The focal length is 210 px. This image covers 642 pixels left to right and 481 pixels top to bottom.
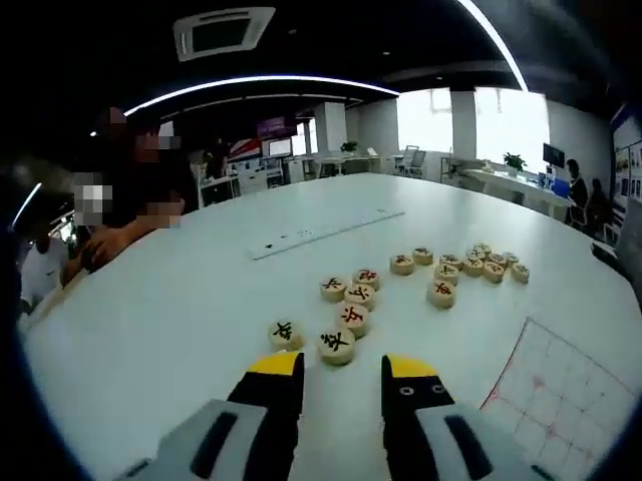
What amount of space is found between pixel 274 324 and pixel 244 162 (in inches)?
213.98

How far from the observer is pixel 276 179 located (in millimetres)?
3877

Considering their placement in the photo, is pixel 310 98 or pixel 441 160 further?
pixel 310 98

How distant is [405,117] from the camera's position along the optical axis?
429.3cm

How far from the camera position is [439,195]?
54.0 centimetres

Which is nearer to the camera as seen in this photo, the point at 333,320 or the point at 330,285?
the point at 333,320

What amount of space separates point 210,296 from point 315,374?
0.154m

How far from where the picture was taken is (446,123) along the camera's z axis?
138.78 inches

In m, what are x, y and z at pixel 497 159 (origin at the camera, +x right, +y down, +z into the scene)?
(3.210, -1.953, 2.947)

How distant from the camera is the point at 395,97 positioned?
4230mm

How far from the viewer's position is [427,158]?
4109 millimetres

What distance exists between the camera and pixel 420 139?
423.0cm

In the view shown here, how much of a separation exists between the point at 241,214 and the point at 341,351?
0.473 meters

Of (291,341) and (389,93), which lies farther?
(389,93)

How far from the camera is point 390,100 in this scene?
439.0 cm

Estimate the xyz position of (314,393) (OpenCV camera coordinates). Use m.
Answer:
(-0.013, 0.083, 0.110)

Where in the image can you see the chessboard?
[562, 391]

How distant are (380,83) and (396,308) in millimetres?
5529
